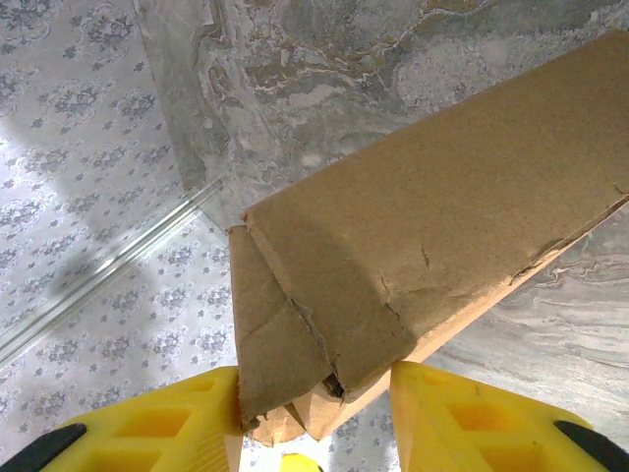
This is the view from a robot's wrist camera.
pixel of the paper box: <423, 236>
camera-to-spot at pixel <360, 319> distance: 9cm.
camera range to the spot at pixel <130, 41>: 43cm.
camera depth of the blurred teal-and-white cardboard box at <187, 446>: No blurred teal-and-white cardboard box in view.
